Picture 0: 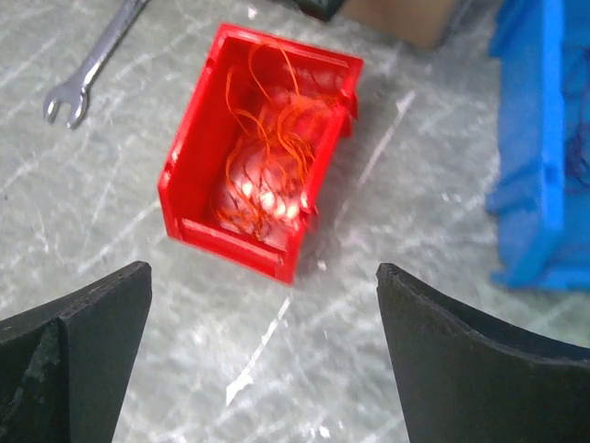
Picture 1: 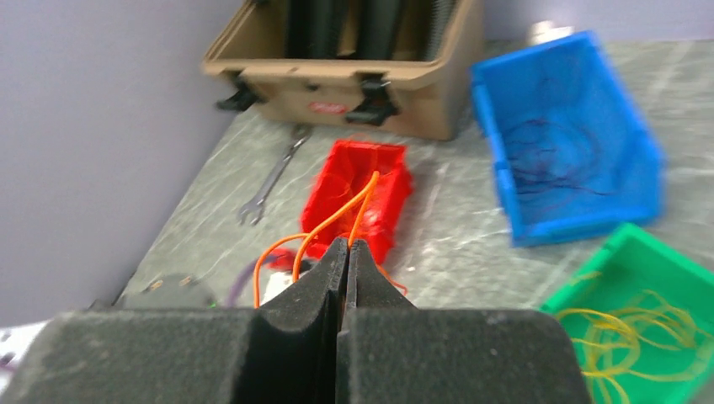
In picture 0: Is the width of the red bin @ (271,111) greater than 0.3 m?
No
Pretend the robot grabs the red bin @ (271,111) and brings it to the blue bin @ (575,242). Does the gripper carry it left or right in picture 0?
Right
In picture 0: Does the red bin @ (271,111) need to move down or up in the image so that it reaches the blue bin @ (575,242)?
Down
